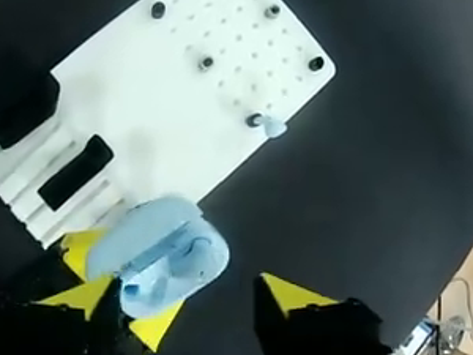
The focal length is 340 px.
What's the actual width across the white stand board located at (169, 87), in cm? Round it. about 16 cm
